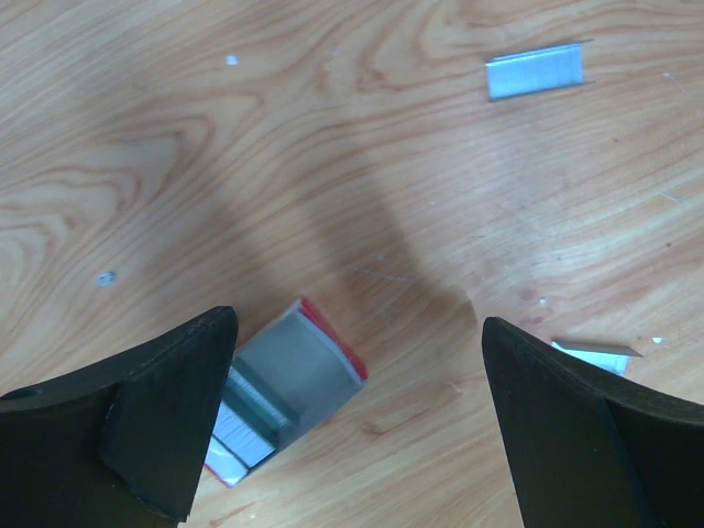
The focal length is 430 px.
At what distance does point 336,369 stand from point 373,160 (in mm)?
75

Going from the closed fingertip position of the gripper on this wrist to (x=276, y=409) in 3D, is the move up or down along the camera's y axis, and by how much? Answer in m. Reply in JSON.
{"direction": "down", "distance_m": 0.033}

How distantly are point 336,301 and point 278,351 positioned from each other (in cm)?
2.7

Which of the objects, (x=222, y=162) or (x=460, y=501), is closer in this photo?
(x=222, y=162)

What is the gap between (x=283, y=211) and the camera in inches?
5.69

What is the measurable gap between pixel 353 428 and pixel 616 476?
0.111m

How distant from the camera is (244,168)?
5.52 inches

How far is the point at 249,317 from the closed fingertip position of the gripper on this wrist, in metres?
0.039

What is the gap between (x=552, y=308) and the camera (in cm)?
16.0

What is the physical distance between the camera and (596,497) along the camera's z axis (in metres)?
0.076

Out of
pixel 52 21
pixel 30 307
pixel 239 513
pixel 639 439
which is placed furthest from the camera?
pixel 239 513

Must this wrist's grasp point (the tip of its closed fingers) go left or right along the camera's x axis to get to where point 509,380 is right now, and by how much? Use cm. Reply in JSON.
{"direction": "right", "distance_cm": 4.3}

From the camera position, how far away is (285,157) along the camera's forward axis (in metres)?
0.140

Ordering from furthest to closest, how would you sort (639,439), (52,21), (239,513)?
(239,513), (52,21), (639,439)

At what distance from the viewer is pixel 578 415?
83 millimetres

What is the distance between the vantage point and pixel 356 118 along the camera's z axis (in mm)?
139

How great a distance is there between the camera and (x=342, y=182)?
0.144 metres

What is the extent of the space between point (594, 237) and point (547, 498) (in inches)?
3.80

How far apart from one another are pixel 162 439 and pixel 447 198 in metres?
0.110

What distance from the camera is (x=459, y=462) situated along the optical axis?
175mm

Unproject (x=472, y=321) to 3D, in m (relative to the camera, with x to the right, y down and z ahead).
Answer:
(0.042, 0.020, 0.159)

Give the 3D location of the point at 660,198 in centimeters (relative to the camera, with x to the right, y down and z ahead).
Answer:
(10.8, -2.5, 15.2)

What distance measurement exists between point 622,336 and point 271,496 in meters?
0.153

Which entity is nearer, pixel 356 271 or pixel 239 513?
pixel 356 271

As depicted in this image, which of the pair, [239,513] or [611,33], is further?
[239,513]

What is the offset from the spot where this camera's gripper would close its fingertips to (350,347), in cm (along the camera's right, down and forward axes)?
(-0.2, 1.1, 0.9)

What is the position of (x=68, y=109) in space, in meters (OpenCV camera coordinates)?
(-0.090, -0.049, 0.132)
